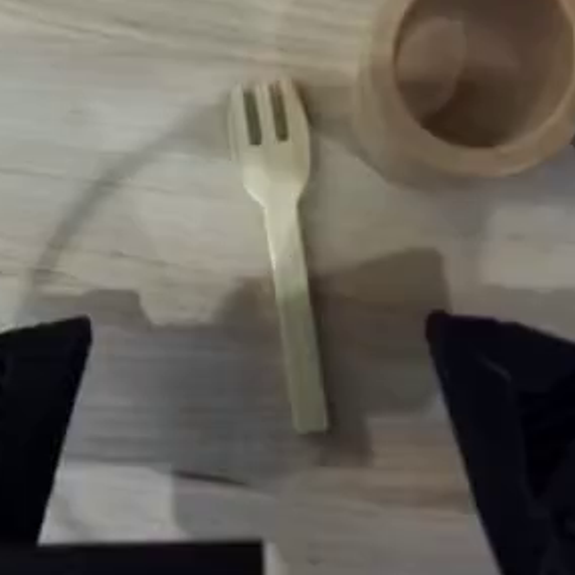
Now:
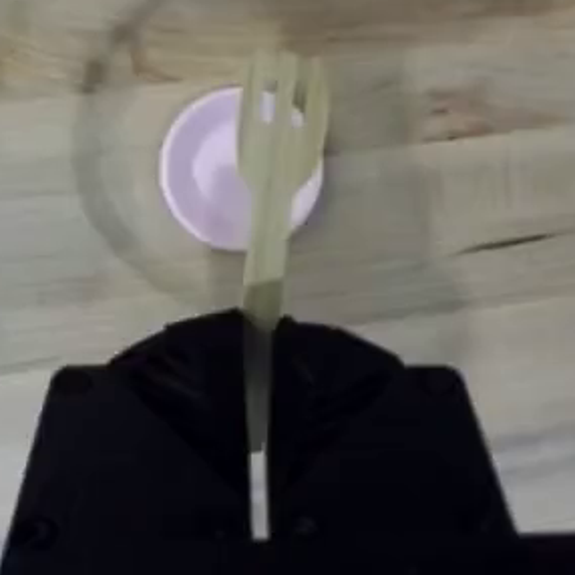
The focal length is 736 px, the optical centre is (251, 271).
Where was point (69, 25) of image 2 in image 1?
out of view
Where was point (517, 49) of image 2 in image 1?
out of view
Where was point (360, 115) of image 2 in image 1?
out of view
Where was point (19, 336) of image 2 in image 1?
out of view
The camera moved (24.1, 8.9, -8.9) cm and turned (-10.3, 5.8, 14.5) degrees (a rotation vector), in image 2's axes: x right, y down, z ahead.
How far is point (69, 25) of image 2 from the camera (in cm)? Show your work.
In image 1: out of view, so can't triangulate
Depth ≈ 34.6 cm
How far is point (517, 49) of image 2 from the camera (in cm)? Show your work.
In image 1: out of view, so can't triangulate
Depth ≈ 36.6 cm
